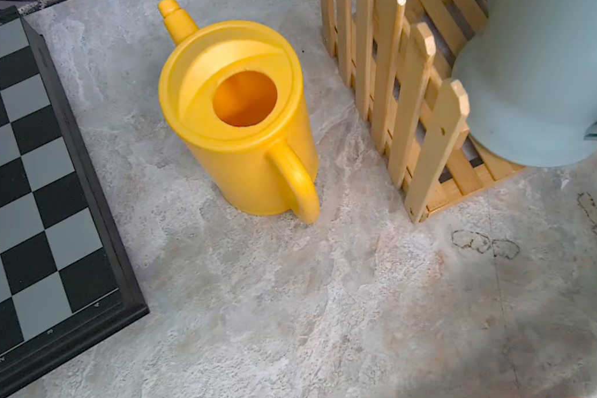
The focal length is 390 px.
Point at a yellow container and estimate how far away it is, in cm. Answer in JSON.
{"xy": [232, 77], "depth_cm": 25.9}
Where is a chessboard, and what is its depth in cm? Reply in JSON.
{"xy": [5, 283], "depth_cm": 29.5}
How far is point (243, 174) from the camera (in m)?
0.275
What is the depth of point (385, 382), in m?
0.307
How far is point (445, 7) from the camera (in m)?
0.404
